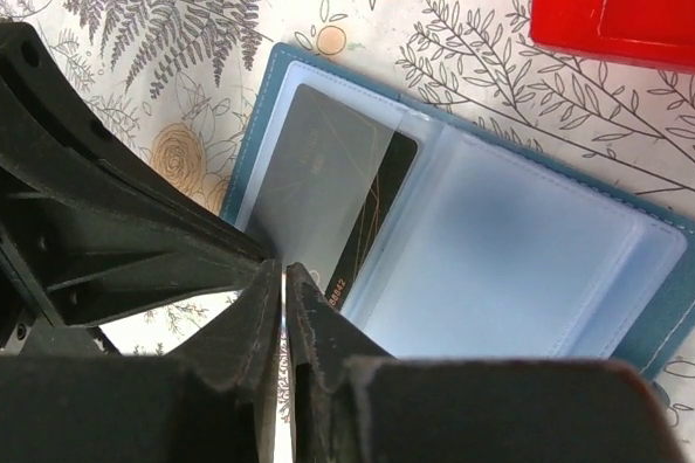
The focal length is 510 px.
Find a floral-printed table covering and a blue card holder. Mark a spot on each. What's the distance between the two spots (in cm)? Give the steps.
Floral-printed table covering: pixel (158, 4), depth ≈ 24.7 cm
Blue card holder: pixel (530, 264), depth ≈ 14.0 cm
Gap across the image ≈ 17.5 cm
Depth gap = 24.7 - 14.0 = 10.7 cm
Straight-line distance = sqrt(gap across the image^2 + depth gap^2) = sqrt(17.5^2 + 10.7^2) = 20.5 cm
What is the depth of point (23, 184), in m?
0.16
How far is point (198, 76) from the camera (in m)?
0.23
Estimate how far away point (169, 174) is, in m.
0.25
